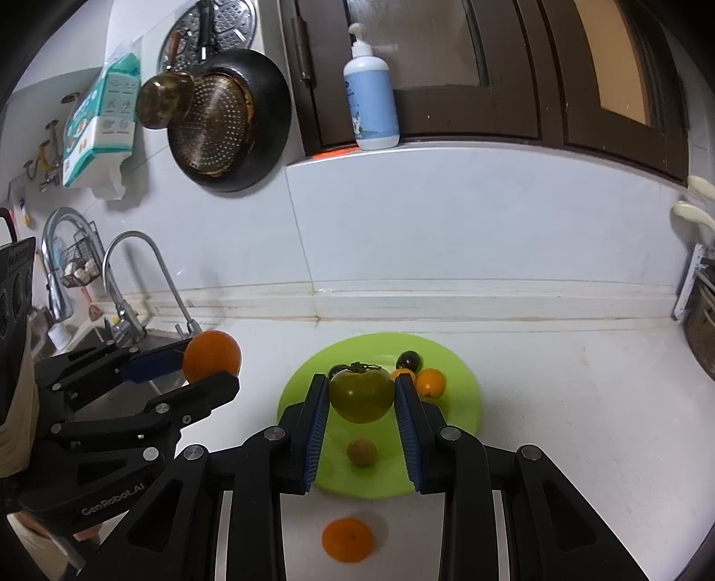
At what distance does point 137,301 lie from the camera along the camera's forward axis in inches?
22.54

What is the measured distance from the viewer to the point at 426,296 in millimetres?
387

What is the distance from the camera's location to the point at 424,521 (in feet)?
0.581

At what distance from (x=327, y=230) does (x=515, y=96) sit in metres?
0.346

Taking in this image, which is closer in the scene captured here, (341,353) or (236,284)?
(341,353)

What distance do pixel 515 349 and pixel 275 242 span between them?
15.05 inches

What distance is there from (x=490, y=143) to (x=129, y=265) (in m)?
0.812

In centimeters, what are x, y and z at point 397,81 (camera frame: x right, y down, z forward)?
(5.2, -32.6, 29.6)

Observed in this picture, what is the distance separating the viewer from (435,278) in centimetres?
38.1

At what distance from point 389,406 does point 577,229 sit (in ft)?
1.206

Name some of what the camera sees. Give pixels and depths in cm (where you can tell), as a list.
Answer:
- faucet (165, 270): 36.2 cm
- sink (123, 402)
- tangerine (347, 538): 15.1 cm
- small brownish fruit (361, 452): 22.2 cm
- green tomato (361, 392): 11.0 cm

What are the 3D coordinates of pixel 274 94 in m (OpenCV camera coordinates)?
(-0.107, -0.262, 0.252)

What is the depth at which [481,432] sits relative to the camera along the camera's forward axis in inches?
9.48

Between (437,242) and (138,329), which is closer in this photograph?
(437,242)

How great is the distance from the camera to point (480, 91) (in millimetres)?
268

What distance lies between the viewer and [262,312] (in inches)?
18.63

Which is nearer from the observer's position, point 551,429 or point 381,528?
point 381,528

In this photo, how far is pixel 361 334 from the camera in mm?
404
